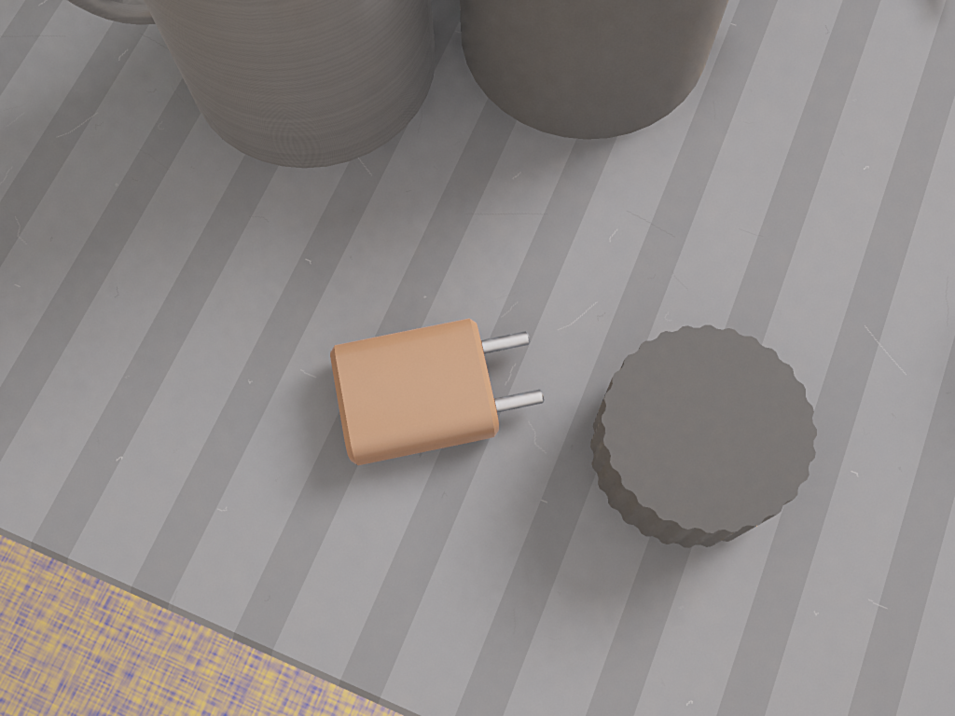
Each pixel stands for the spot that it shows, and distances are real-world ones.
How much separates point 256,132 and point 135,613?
0.836 meters

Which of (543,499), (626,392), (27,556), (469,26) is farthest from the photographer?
(27,556)

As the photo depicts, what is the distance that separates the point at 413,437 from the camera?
0.284 meters

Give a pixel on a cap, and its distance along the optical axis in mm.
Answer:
(702, 436), 267 mm

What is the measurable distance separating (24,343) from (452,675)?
0.169 meters

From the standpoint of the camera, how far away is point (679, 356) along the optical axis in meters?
0.274

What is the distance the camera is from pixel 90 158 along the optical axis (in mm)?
330

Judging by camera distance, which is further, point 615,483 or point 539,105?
point 539,105

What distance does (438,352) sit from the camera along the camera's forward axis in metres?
0.291

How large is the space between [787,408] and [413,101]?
0.514ft

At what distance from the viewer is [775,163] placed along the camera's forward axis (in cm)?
32.7

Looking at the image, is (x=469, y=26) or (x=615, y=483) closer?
(x=615, y=483)

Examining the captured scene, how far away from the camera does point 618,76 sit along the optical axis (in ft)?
0.974

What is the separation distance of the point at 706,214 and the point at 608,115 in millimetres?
46

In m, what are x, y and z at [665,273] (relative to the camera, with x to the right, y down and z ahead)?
(0.061, -0.027, 0.315)

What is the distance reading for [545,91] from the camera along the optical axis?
30.9 cm

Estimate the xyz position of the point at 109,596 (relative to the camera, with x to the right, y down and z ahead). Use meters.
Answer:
(-0.386, 0.250, 1.025)

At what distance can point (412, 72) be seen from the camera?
312 mm
